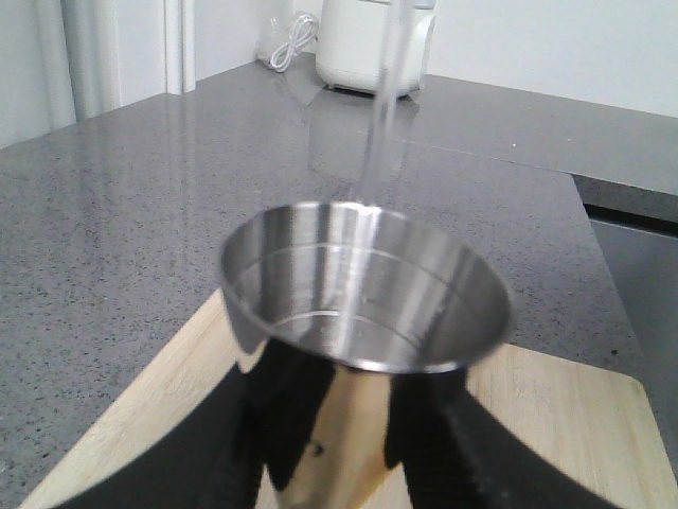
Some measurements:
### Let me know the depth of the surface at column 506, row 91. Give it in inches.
47.8 in

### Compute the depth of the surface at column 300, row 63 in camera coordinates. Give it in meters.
1.193 m

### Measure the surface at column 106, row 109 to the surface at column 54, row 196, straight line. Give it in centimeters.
28.4 cm

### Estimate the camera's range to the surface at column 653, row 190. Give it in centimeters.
71.6 cm

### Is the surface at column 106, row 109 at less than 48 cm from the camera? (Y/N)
N

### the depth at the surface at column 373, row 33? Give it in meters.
0.921 m

